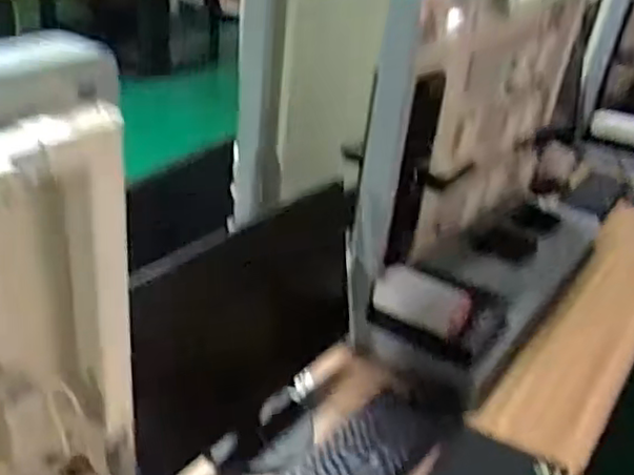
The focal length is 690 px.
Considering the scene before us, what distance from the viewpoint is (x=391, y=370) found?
1.345m

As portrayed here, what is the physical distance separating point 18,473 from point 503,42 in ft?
3.927

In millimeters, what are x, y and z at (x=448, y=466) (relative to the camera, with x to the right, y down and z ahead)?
(247, 430, 1276)

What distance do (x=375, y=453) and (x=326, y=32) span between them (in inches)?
29.26

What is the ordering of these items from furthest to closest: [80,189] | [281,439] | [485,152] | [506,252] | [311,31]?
1. [506,252]
2. [485,152]
3. [311,31]
4. [281,439]
5. [80,189]

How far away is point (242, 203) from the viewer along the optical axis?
1447 mm

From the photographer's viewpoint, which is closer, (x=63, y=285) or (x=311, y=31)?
(x=63, y=285)

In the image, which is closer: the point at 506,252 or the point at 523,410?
the point at 523,410

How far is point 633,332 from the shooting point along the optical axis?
1669mm

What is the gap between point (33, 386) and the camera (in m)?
0.640

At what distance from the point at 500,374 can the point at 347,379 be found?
324 millimetres

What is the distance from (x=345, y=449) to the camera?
43.97 inches

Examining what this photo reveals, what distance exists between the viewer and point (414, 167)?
131.5 cm

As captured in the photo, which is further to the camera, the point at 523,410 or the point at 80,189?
the point at 523,410

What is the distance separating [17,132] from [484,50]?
1.142 m

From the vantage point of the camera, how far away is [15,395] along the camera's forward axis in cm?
62.7

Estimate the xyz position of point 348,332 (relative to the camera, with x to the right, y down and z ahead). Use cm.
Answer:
(6.2, 18.8, 135.2)

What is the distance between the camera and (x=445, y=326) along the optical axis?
1.315m

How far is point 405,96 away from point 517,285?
74.6 centimetres

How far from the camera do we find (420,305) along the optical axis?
1334mm

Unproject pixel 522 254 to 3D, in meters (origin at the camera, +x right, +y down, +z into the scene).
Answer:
(0.517, 0.045, 1.751)

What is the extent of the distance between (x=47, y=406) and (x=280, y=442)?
537 millimetres

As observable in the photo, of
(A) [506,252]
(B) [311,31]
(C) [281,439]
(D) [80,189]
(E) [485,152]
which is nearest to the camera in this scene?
(D) [80,189]
